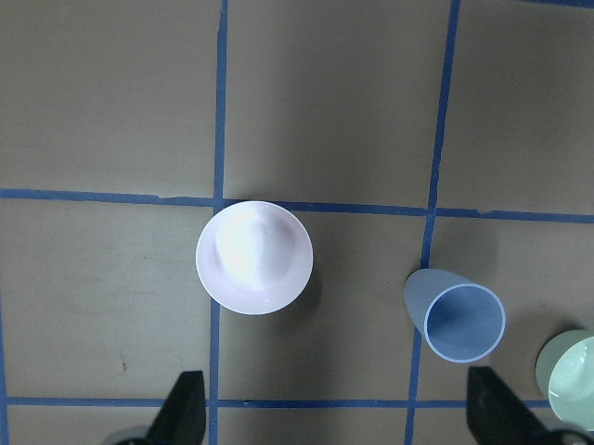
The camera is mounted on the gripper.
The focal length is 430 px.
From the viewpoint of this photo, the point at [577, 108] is 48.2 centimeters away.
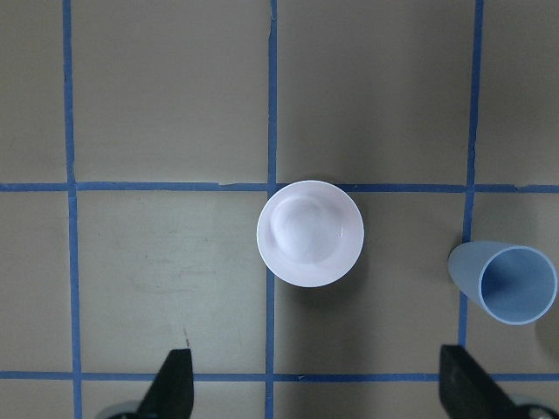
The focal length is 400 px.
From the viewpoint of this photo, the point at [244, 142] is 48.4 centimeters away.
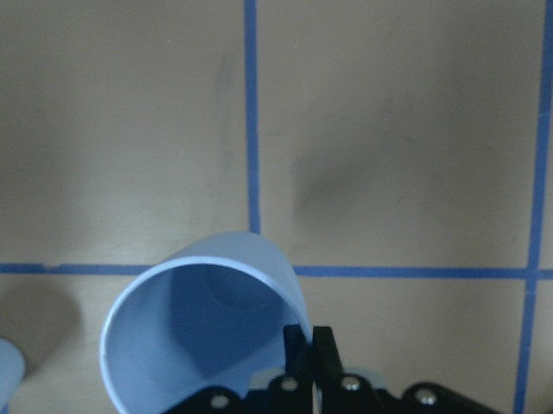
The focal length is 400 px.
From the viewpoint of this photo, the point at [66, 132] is 33.7 centimeters away.
